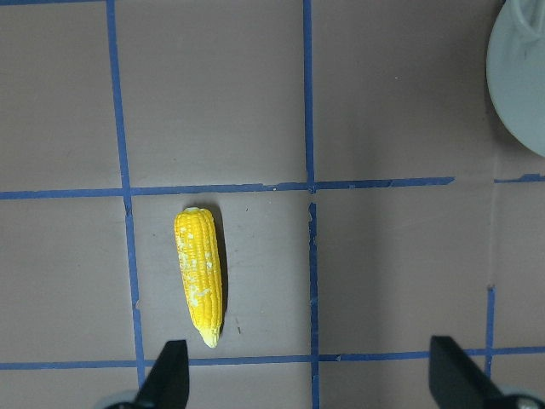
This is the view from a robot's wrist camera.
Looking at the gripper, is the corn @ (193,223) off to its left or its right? Confirmed: left.
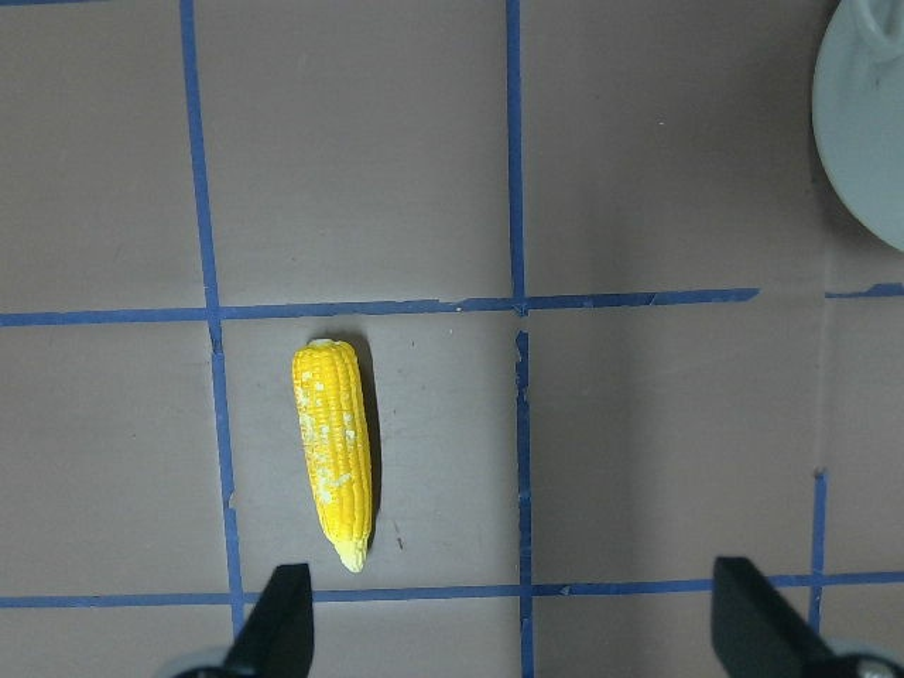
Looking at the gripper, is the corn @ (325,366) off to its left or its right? Confirmed: left.
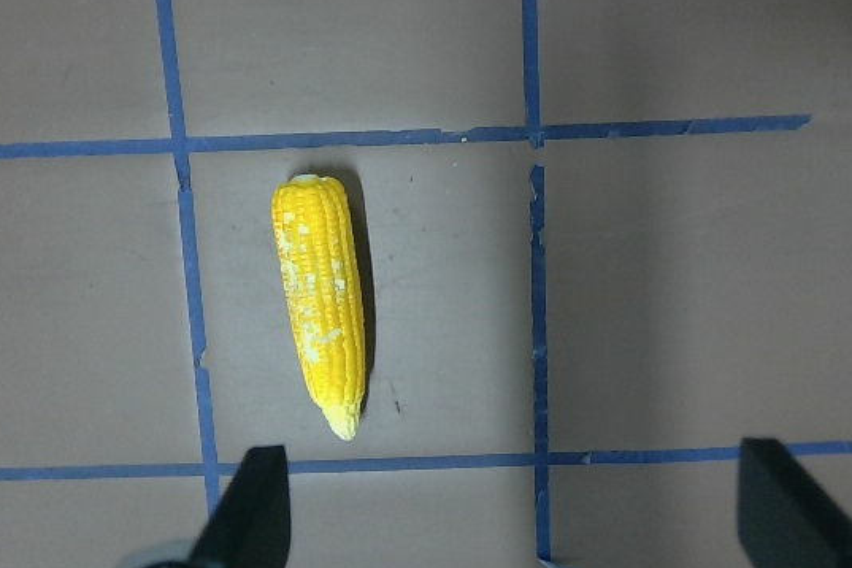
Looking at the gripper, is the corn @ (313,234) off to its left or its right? Confirmed: left.
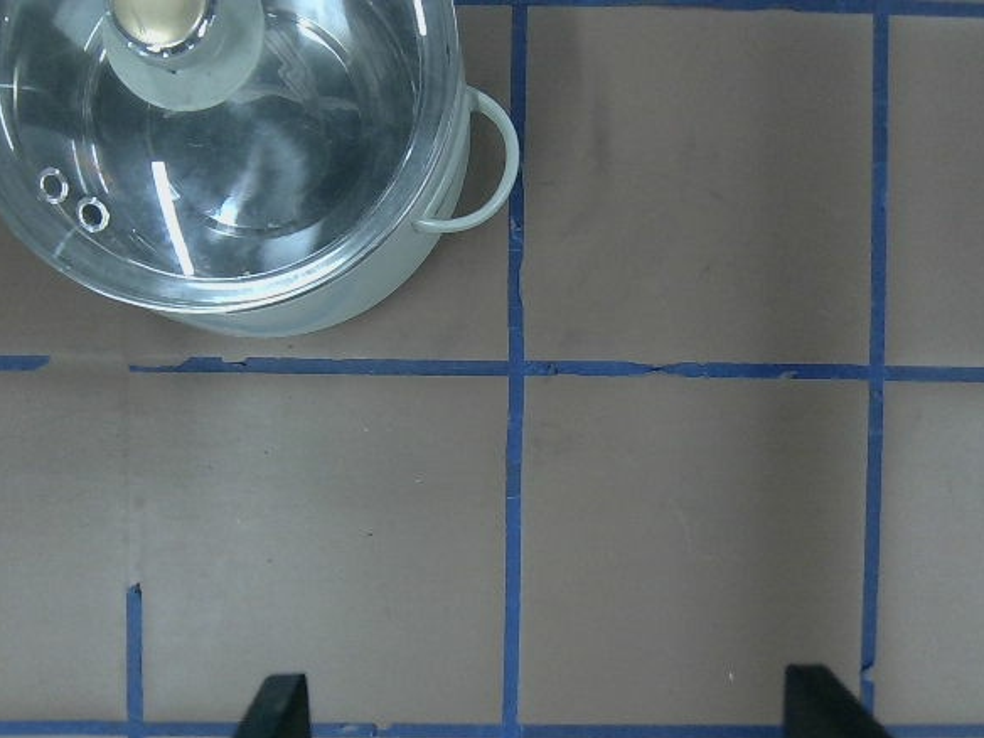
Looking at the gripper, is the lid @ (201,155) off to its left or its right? Confirmed: left.
